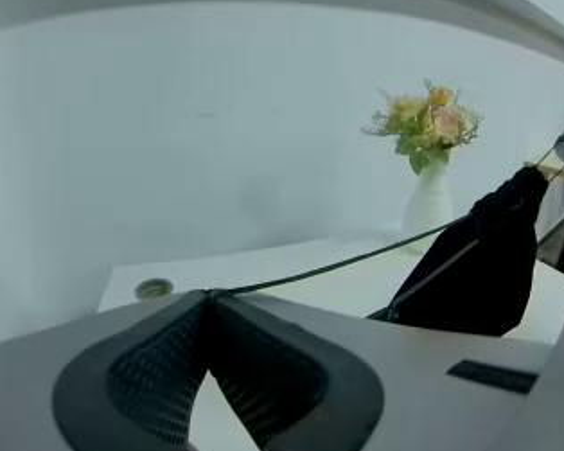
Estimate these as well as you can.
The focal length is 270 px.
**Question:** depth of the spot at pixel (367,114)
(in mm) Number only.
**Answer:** 774

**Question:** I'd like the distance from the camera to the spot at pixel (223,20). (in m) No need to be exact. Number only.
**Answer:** 0.51

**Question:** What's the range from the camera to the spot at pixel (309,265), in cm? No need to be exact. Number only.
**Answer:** 54

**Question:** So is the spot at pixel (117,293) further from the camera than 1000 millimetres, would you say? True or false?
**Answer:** false

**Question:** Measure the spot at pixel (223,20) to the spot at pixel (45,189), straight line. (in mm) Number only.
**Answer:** 616

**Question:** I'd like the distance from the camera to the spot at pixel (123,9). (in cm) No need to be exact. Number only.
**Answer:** 41

